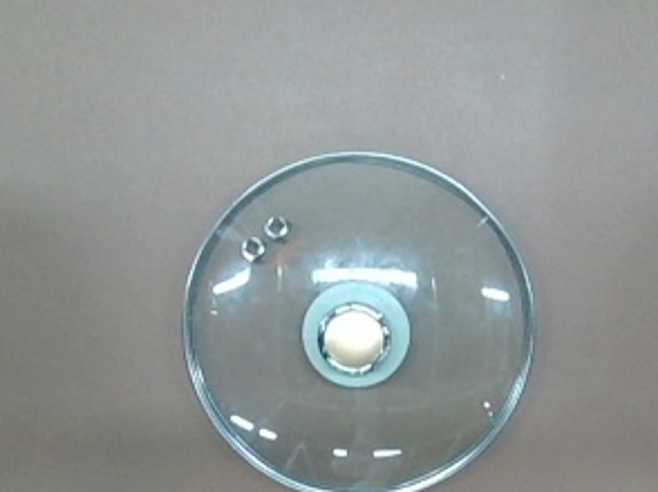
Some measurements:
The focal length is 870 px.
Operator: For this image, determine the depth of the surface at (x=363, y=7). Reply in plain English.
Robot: From where the picture was taken, the surface at (x=363, y=7) is about 596 mm away.
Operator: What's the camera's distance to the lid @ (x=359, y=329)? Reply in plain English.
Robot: The distance from the camera to the lid @ (x=359, y=329) is 559 mm.
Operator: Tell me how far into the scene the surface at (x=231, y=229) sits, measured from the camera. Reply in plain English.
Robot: In camera coordinates, the surface at (x=231, y=229) has a depth of 602 mm.
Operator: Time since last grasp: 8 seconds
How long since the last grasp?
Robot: The last grasp was 8 seconds ago.
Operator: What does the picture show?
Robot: A round glass lid with a metal rim and a central knob lies on a plain brownish-grey surface.
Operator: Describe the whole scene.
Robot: A clear, round glass lid rests on a plain brownish-grey surface, with its bottom edge at the edge of the picture. It has a pale round knob in the middle and two small metal-ringed holes at the upper left. Bright reflections of light show on the glass.
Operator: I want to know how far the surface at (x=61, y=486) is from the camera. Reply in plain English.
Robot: The estimated depth of the surface at (x=61, y=486) from the camera is 609 mm.
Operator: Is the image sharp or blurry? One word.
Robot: Blurry
